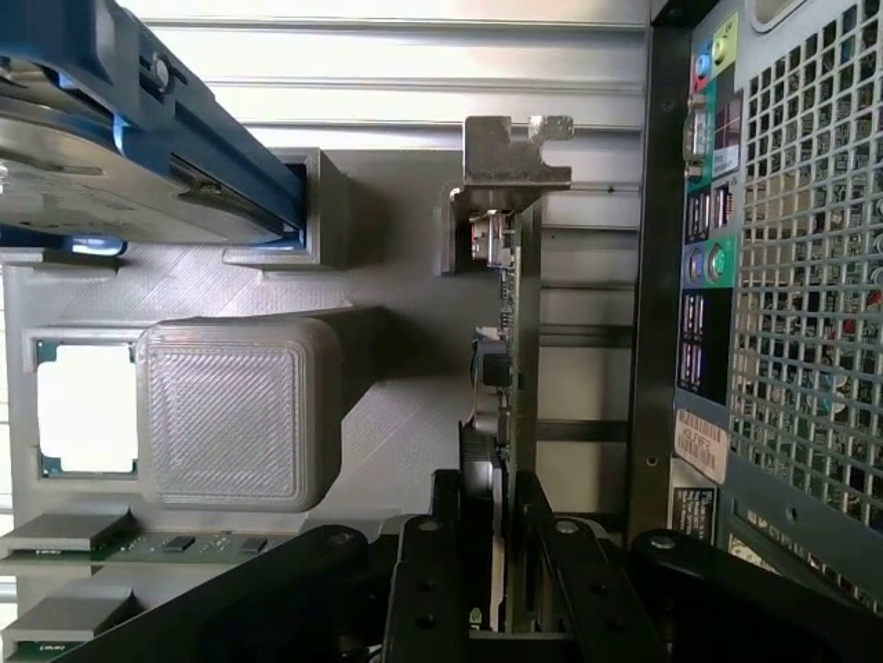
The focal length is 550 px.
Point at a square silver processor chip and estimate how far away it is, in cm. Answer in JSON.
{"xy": [87, 406], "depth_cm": 20.8}
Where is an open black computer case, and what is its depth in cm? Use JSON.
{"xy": [800, 276], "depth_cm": 13.6}
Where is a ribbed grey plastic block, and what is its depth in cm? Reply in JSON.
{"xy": [237, 409], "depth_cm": 7.8}
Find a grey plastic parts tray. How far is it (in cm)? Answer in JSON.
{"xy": [402, 416], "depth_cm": 22.2}
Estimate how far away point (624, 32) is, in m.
0.216
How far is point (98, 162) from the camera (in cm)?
10.1
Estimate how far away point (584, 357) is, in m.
0.225
